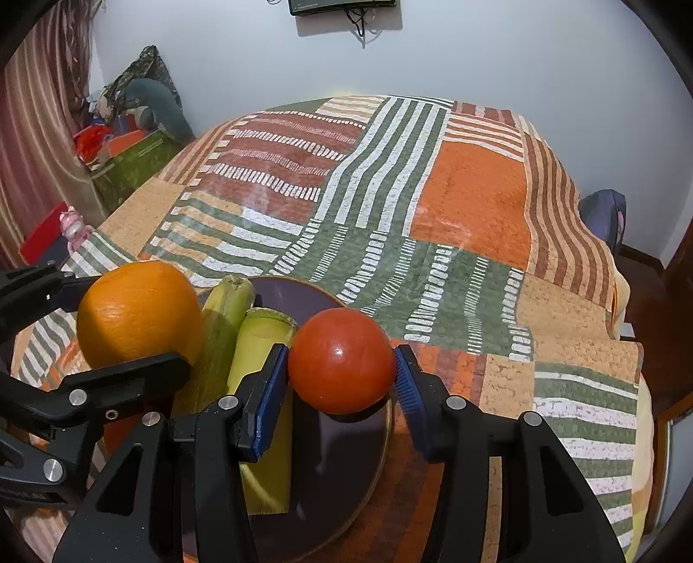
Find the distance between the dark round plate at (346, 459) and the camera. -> Its depth is about 103 millimeters.
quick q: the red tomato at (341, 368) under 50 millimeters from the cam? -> No.
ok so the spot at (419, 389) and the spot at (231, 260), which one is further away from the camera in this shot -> Farther: the spot at (231, 260)
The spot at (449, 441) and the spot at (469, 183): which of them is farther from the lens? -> The spot at (469, 183) is more distant.
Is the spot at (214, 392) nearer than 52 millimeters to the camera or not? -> No.
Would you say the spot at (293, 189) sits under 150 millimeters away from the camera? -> No.
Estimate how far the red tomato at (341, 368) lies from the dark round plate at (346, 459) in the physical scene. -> Close to 47 millimeters.
